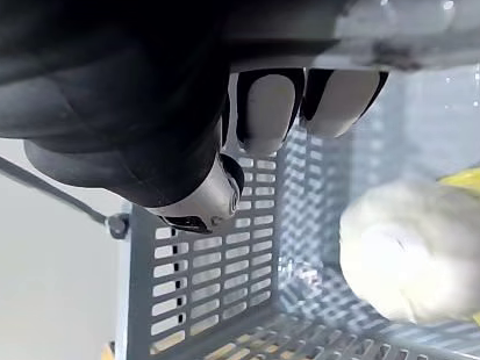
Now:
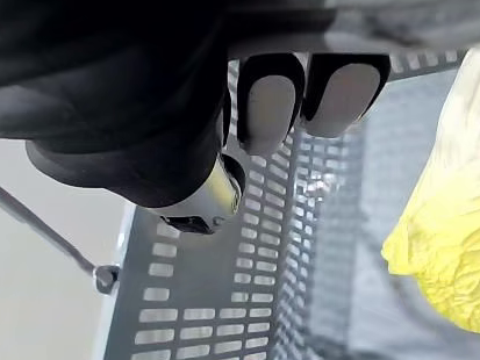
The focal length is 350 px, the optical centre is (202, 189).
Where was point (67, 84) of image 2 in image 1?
on the gripper
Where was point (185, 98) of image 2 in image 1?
on the gripper
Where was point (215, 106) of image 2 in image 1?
on the gripper
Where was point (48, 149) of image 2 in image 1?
on the gripper
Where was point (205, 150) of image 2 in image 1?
on the gripper
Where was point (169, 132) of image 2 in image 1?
on the gripper
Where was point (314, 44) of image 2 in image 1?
on the gripper
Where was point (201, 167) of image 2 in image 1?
on the gripper
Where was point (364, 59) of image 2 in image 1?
on the gripper
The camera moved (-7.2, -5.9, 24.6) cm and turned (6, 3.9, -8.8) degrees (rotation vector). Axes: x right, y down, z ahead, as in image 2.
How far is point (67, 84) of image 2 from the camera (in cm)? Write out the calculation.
Match in image 1: it moves with the camera, so can't triangulate
Estimated depth ≈ 5.3 cm
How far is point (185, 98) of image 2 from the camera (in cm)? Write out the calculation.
Match in image 1: it moves with the camera, so can't triangulate
Estimated depth ≈ 6.1 cm
